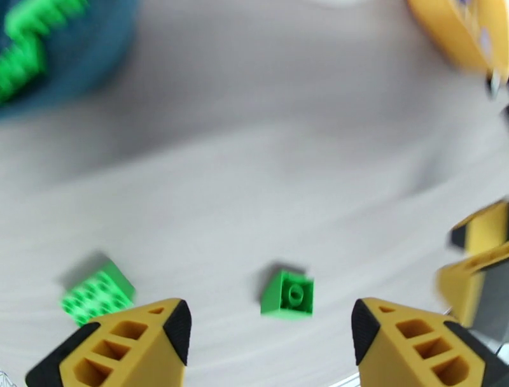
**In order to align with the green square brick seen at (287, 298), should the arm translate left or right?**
The answer is right.

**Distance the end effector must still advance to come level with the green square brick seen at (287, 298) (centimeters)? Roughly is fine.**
The green square brick seen at (287, 298): 7cm.

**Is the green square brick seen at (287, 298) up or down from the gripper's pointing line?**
Move the gripper down.

